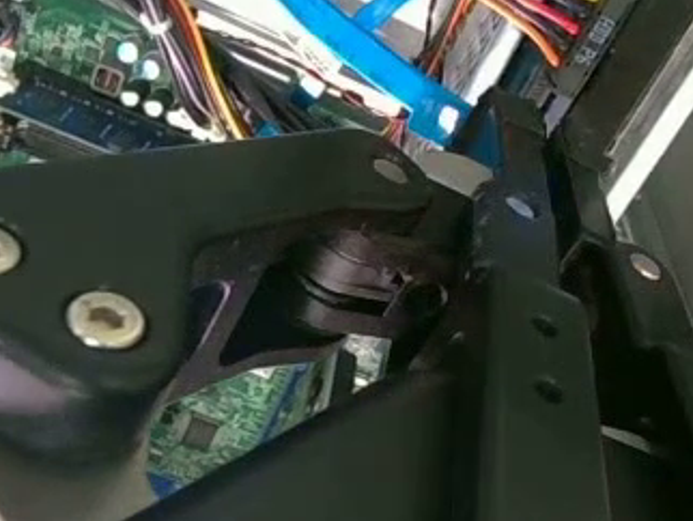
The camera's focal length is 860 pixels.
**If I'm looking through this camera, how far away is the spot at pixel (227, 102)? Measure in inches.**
approximately 11.0 in

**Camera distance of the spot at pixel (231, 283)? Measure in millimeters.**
approximately 99 mm

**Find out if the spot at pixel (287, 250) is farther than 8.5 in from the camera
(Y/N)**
N

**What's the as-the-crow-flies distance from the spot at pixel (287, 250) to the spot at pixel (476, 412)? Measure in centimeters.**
approximately 3.9 cm

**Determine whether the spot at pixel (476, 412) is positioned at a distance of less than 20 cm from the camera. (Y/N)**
Y

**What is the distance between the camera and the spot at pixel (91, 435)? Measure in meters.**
approximately 0.070 m

